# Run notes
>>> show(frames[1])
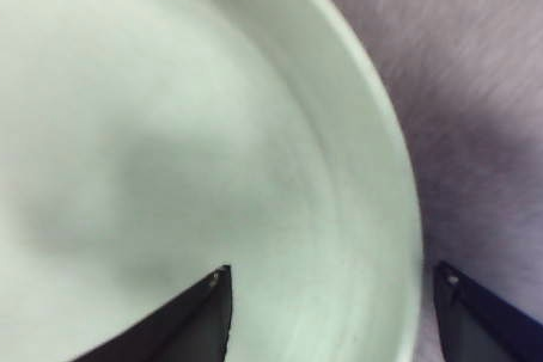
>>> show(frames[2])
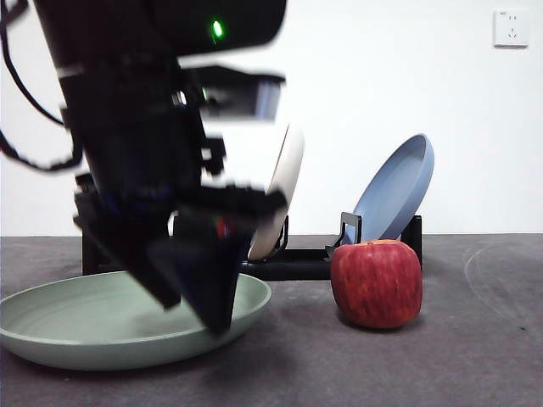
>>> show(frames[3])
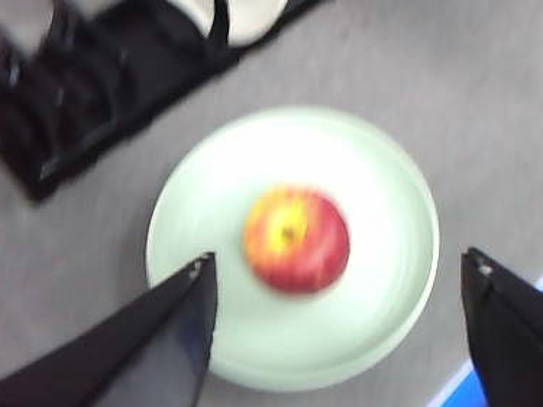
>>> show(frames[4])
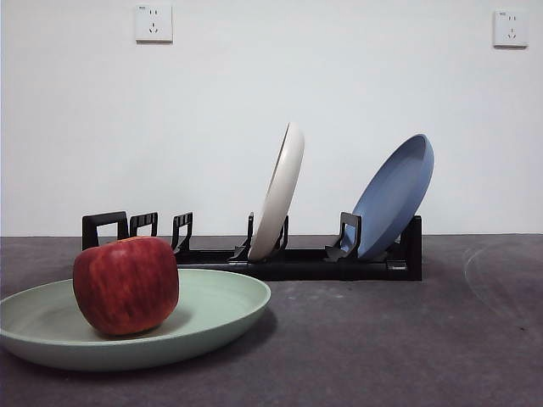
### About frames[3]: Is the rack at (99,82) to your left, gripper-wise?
Yes

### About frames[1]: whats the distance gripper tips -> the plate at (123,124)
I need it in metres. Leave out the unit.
0.080

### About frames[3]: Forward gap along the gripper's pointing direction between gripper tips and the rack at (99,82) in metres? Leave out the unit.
0.391

